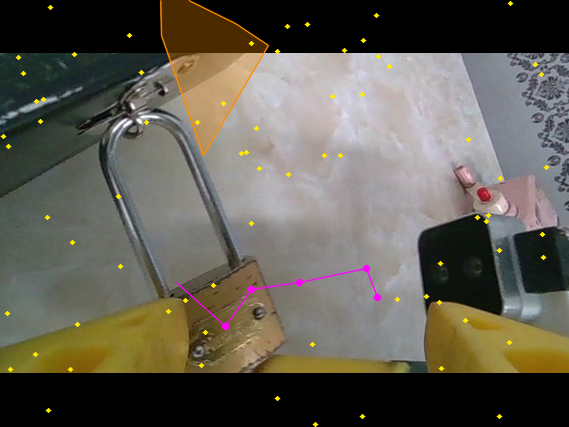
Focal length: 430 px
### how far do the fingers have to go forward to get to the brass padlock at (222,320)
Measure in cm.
1.7 centimeters

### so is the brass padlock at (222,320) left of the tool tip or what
yes

